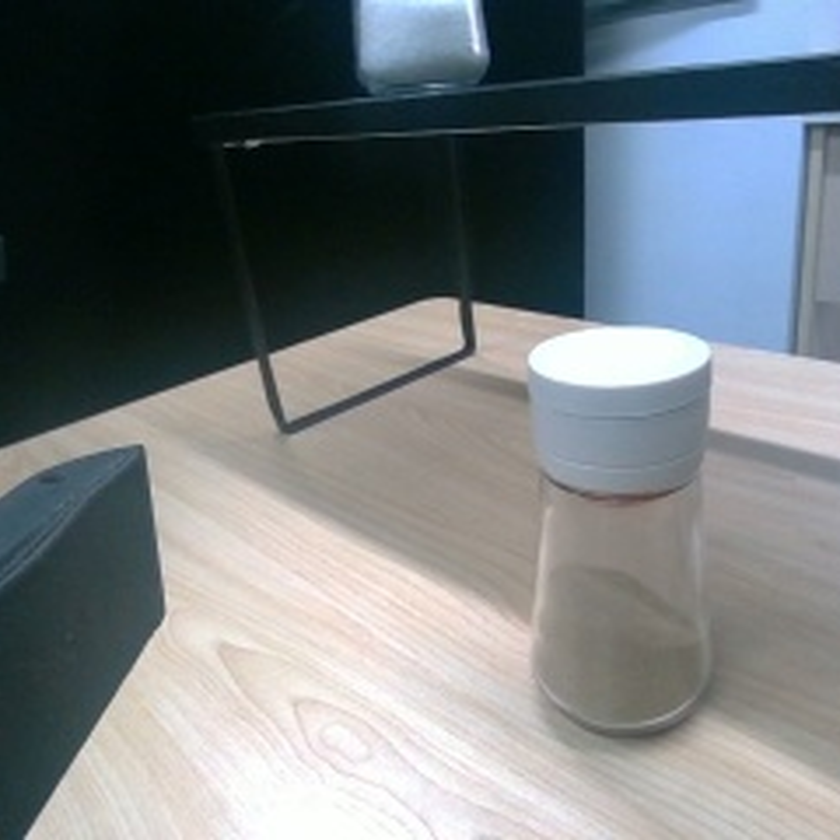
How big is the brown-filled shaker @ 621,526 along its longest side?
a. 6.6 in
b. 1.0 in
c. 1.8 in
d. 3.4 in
a. 6.6 in
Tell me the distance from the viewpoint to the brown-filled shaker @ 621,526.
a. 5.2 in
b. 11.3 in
b. 11.3 in
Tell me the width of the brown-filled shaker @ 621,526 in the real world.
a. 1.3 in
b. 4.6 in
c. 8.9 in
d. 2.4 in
d. 2.4 in
